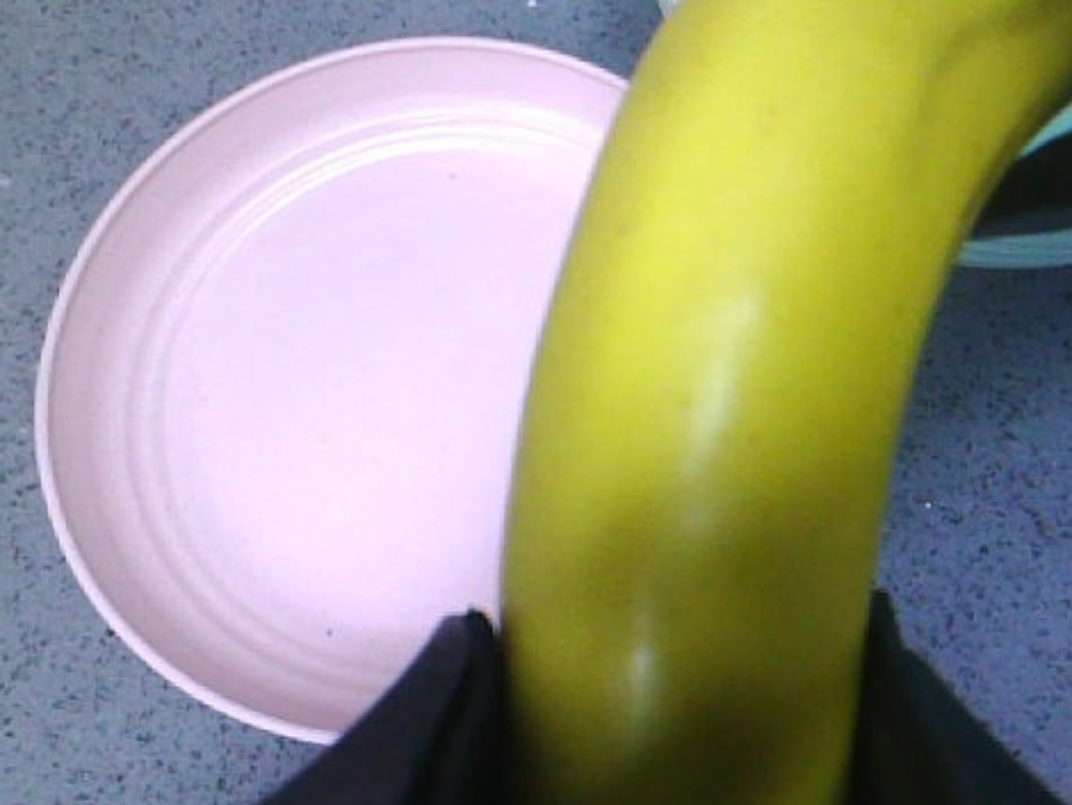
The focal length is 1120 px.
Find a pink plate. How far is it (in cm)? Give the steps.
Position in the image: (293, 334)
Opposite edges: (214, 705), (375, 47)
Apparent span = √((375 − 214)² + (705 − 47)²) = 677 px
True span ≈ 18.6 cm
Depth = focal length × true span ÷ apparent span = 1120 × 18.6 ÷ 677 = 30.8 cm
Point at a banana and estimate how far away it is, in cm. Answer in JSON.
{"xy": [824, 117], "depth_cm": 10.3}
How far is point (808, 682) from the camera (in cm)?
10.6
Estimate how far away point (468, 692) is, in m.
0.10
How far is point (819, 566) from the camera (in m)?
0.10
